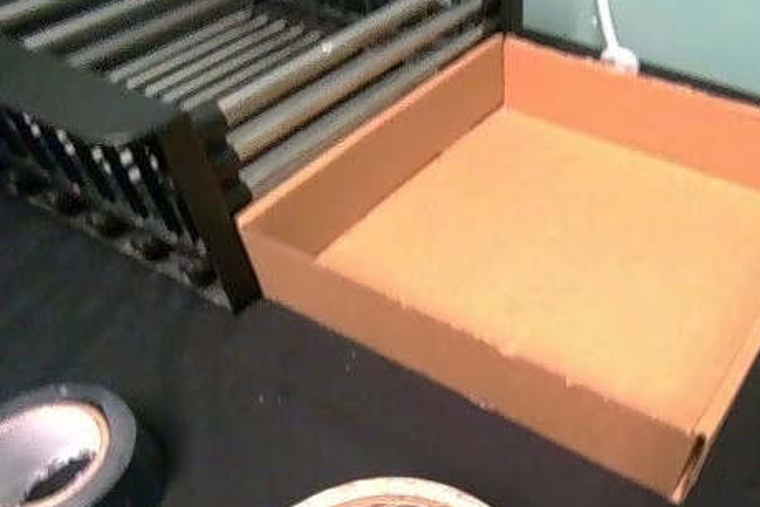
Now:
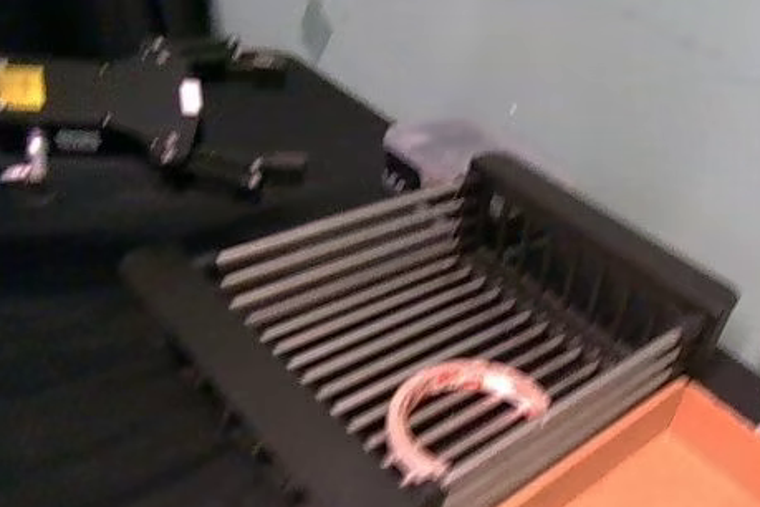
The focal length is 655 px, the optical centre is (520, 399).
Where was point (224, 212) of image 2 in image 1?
out of view
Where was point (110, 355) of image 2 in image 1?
out of view
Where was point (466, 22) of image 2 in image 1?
out of view
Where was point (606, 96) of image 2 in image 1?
out of view
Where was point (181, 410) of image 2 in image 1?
out of view
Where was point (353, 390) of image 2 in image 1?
hidden
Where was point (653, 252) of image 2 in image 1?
out of view
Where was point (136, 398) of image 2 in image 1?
out of view
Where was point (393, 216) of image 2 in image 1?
out of view
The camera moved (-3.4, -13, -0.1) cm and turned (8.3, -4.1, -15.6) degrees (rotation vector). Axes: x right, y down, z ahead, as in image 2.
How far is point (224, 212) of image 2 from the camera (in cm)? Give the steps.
Match in image 1: out of view, so can't triangulate
Estimated depth ≈ 52.9 cm
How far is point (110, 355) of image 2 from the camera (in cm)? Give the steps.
Match in image 1: out of view, so can't triangulate
Estimated depth ≈ 39.5 cm
